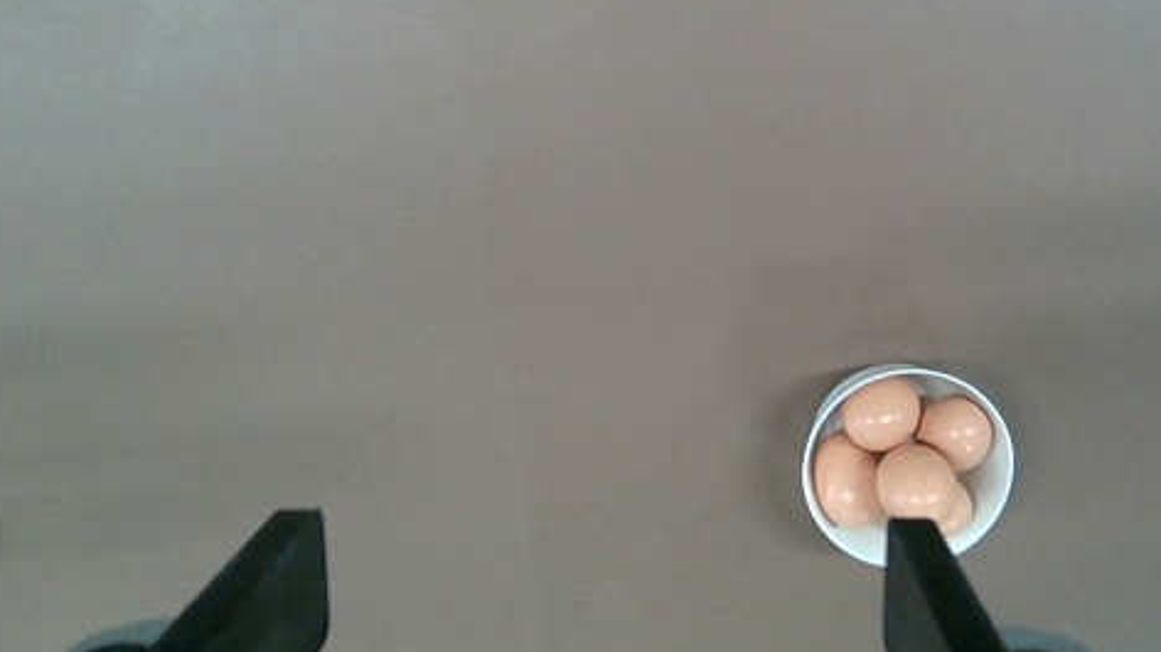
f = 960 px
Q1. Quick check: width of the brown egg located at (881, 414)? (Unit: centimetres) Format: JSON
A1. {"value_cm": 4.4}

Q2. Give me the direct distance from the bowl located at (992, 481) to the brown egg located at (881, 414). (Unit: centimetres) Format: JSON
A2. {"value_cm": 8.1}

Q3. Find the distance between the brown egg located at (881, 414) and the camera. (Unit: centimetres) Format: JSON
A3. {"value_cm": 52.0}

